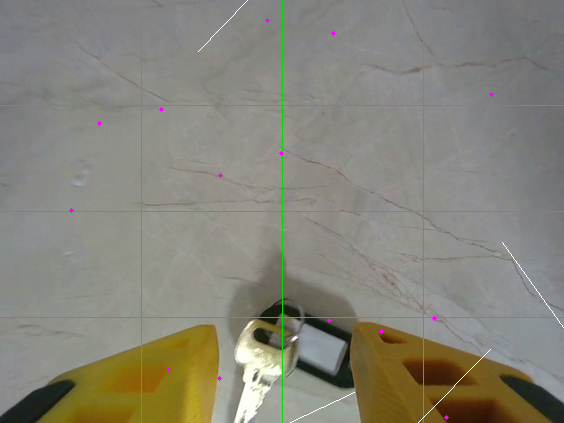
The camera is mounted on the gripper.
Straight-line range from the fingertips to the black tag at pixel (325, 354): 5.5 cm.
